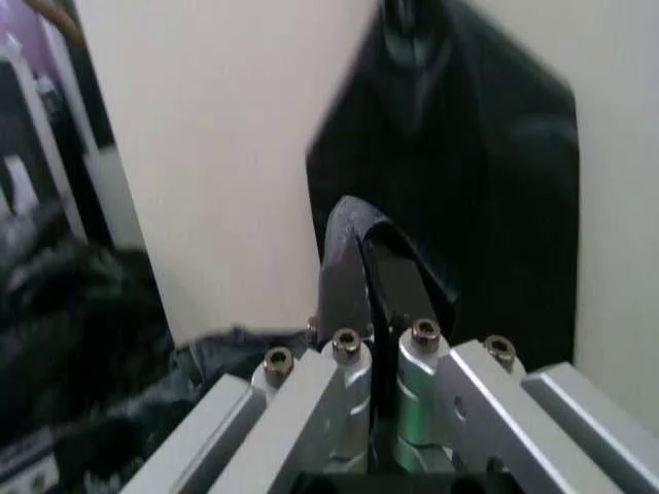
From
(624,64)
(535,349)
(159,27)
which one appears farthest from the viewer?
(159,27)

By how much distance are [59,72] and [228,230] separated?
3.343 ft

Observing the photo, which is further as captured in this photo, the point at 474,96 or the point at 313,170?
the point at 313,170

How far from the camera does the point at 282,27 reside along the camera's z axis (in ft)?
1.467

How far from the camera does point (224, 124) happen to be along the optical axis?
21.14 inches

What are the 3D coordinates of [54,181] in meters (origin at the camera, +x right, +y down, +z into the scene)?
(-0.777, -0.142, 0.954)

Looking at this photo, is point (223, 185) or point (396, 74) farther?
point (223, 185)

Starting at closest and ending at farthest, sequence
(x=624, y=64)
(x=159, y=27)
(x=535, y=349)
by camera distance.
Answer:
(x=624, y=64)
(x=535, y=349)
(x=159, y=27)

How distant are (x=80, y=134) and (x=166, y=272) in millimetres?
814

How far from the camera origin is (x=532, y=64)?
1.092ft

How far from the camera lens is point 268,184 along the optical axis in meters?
0.532

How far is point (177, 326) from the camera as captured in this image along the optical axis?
2.472 feet

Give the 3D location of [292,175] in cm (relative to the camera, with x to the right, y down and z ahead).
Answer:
(-4.8, -8.2, 50.6)

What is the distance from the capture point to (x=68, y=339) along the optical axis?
619 mm

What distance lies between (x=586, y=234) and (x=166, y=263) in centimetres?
71.4

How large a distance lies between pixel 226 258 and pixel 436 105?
0.422 meters

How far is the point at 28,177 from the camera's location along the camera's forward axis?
91.1 centimetres

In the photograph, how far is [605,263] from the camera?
353 mm

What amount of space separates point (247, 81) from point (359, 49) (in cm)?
18.4

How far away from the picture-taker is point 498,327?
0.393 m

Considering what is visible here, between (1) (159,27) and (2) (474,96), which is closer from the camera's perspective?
(2) (474,96)

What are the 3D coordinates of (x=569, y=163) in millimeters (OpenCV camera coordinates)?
(244, -63, 328)

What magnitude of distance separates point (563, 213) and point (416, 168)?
0.154 metres
